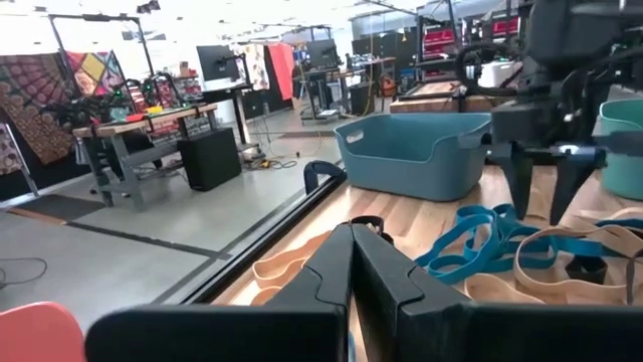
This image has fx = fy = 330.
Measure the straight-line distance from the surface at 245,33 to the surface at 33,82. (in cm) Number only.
273

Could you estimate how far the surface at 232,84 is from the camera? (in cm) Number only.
396

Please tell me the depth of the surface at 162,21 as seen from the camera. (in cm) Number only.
424

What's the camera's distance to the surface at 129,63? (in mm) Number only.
4150

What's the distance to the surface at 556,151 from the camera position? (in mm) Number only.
320

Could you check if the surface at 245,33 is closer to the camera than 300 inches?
Yes

